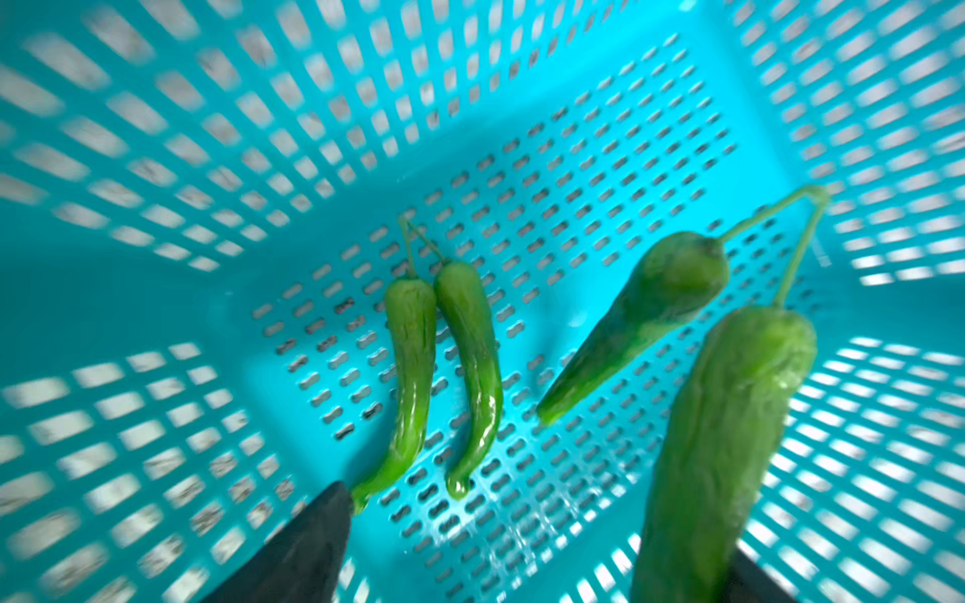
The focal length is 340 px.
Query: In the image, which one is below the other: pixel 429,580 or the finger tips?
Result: Pixel 429,580 appears below the finger tips in the image.
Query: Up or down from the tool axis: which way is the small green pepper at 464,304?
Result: Move the gripper up.
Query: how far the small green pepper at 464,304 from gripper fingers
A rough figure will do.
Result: About 8cm from the small green pepper at 464,304.
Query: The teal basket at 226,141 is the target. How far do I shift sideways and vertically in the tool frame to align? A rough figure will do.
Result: Go 8cm to the left and 8cm up.
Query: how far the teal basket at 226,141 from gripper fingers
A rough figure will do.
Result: About 13cm from the teal basket at 226,141.
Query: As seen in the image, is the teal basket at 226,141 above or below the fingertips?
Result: In the image, the teal basket at 226,141 is above the fingertips.
